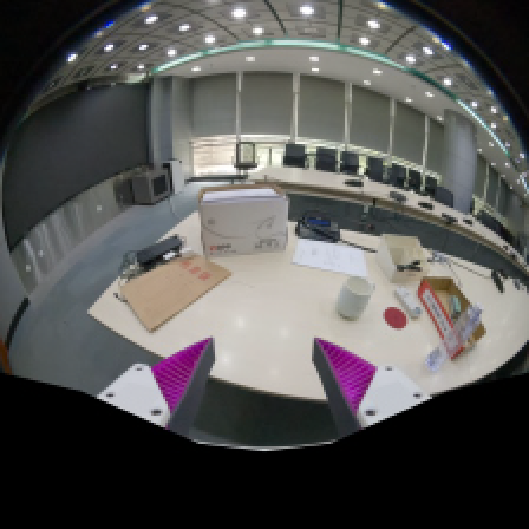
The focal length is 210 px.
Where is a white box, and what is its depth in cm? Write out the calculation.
Location: (244, 223)
Edges: (202, 222), (287, 216)
Size in the image = sqrt((287 - 202)^2 + (222 - 216)^2) = 85 px
Actual size ≈ 30.3 cm
Depth = focal length * actual size / size in the image = 210 * 30.3 / 85 = 74.9 cm
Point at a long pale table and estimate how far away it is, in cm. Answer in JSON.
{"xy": [260, 319], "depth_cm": 54.4}
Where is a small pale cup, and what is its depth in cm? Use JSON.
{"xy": [353, 298], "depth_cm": 50.1}
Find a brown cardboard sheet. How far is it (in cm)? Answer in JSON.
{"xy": [171, 289], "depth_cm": 61.6}
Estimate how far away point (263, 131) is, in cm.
430.3
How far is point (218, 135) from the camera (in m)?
4.344
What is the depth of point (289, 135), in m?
4.342
